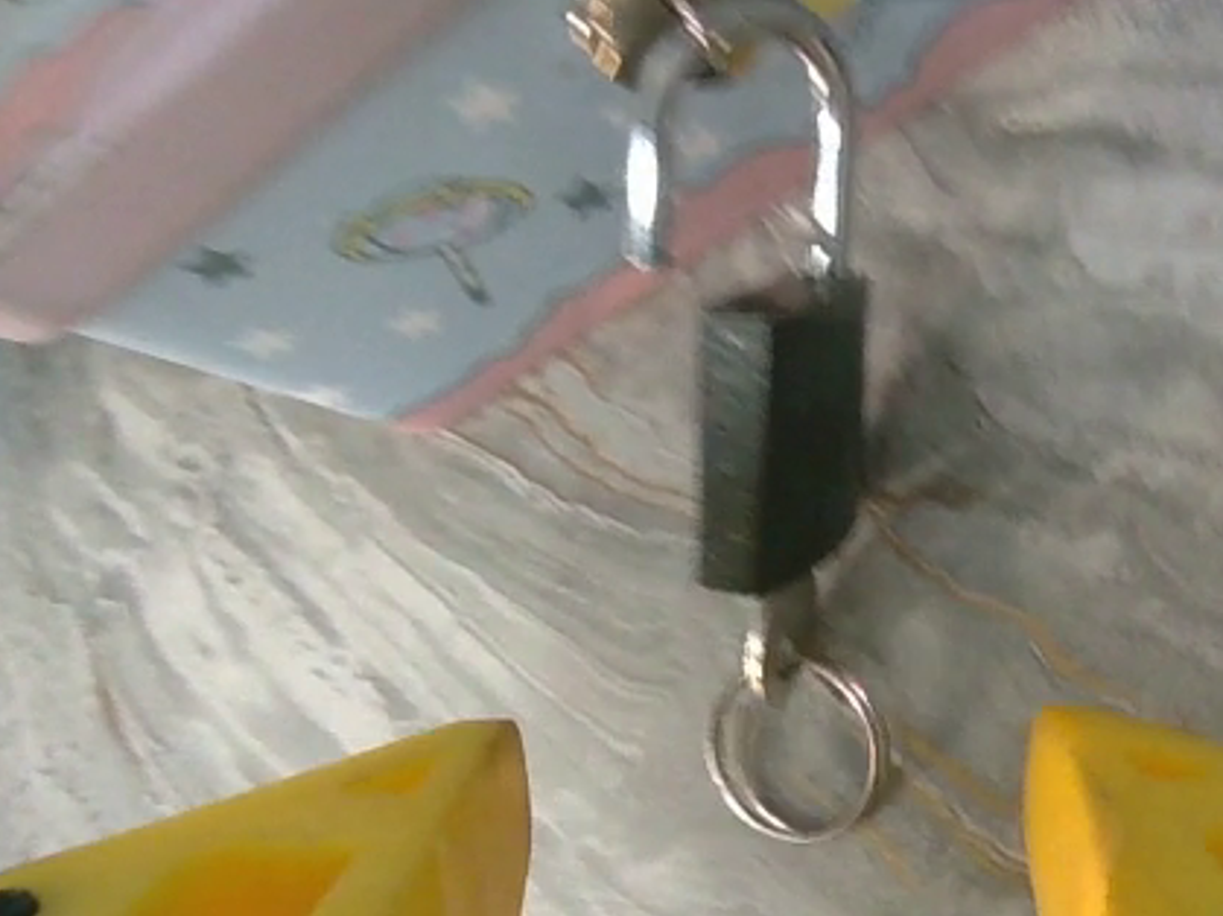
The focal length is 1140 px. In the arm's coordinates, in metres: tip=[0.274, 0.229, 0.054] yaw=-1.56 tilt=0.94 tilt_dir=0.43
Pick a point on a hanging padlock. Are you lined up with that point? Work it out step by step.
Hanging padlock: pixel (783, 436)
Going straight down, the gripper lands at: (950, 775)
Error right in the image ~ -0.003 m
Error up in the image ~ 0.031 m
Image right, in the arm's axes = (cos(yaw), sin(yaw)) = (cos(-1.56), sin(-1.56)) = (0.011, -1.000)
Image up, in the arm's axes = (-sin(yaw), cos(yaw)) = (1.000, 0.011)
Move = error right * image right + error up * image up = -0.003 * (0.011, -1.000) + 0.031 * (1.000, 0.011) = (0.031, 0.003) m
Goal = tip + move = (0.274, 0.229) + (0.031, 0.003) = (0.305, 0.232) m
Distance to move = sqrt(0.031**2 + 0.003**2) = 0.031 m
Lined up (within 0.02 m)? 0.031 >= 0.02, so no
